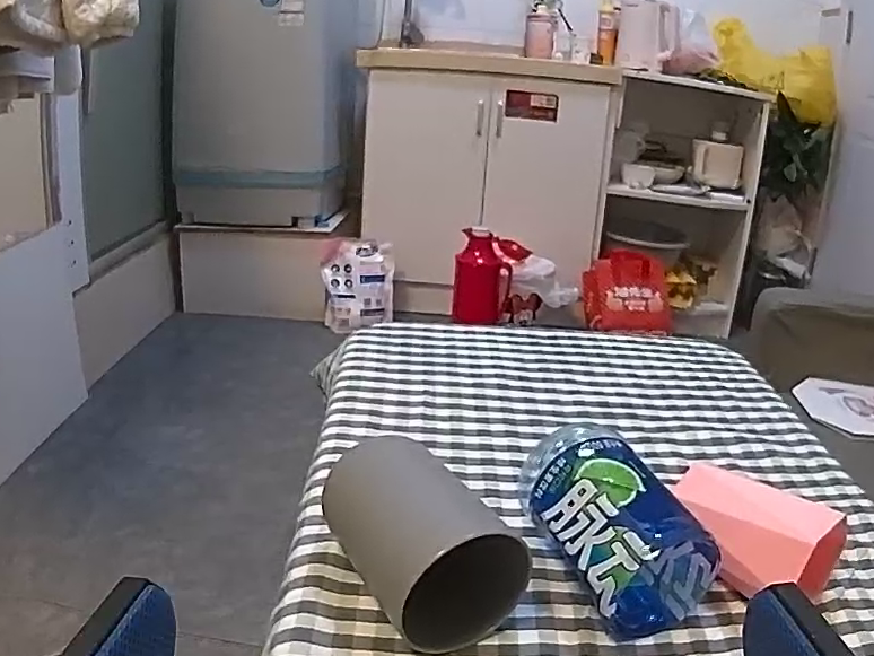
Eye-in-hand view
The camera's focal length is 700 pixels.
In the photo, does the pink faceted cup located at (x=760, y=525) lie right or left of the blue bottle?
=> Right
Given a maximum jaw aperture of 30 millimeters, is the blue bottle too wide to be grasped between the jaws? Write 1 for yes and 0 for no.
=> 1
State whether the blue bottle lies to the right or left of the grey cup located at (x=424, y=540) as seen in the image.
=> Right
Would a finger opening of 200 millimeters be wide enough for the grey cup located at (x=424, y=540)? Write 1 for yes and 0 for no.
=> 1
